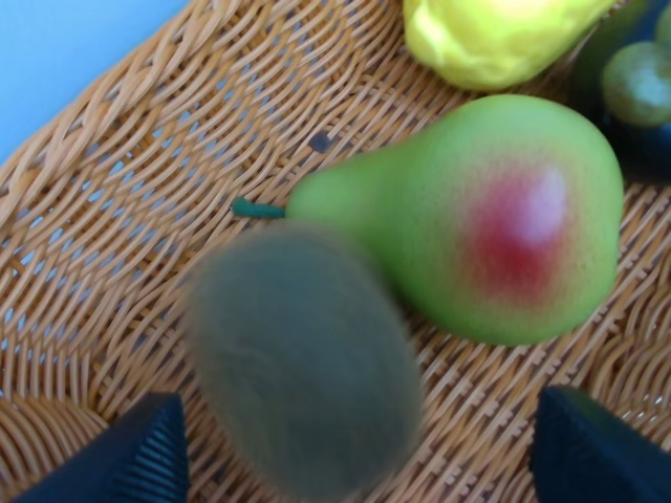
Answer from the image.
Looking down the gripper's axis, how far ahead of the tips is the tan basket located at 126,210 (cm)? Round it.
The tan basket located at 126,210 is 9 centimeters ahead.
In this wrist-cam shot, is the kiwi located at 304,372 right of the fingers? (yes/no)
No.
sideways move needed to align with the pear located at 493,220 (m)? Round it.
0.04 meters right or so.
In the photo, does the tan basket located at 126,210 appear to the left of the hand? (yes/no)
Yes.
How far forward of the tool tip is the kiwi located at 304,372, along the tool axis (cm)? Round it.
About 3 centimeters, forward only.
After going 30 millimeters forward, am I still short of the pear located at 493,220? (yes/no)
Yes.
